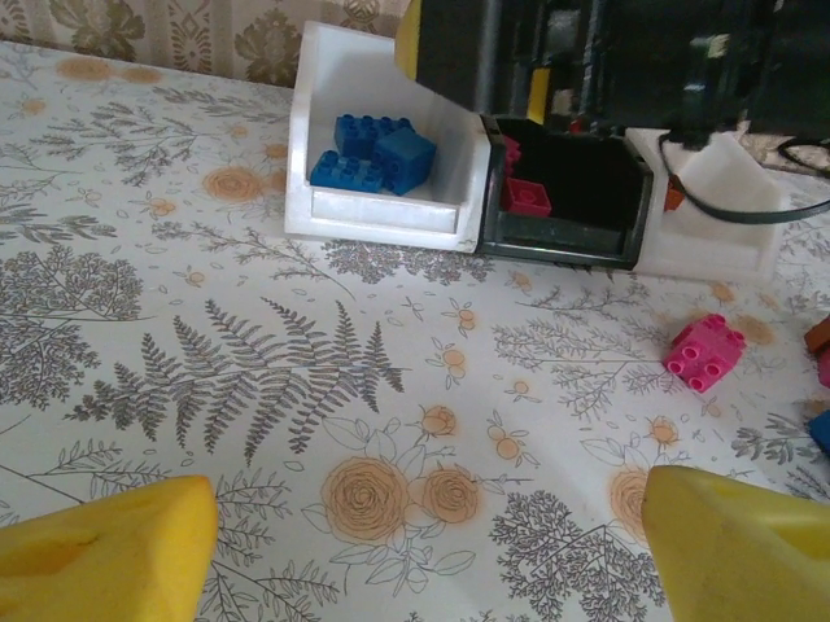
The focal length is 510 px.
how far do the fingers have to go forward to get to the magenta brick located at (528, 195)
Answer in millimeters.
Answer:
323
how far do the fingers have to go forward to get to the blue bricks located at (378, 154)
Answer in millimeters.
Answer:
320
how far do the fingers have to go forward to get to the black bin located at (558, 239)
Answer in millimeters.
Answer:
261
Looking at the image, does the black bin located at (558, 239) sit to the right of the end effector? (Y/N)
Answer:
Y
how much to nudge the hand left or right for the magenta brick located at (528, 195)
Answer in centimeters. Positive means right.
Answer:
8.2
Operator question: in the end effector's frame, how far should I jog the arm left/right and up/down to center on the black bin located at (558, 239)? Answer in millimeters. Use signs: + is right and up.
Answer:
(91, -33)
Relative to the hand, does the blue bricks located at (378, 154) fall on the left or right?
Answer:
left
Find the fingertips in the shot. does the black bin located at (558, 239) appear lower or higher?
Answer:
higher
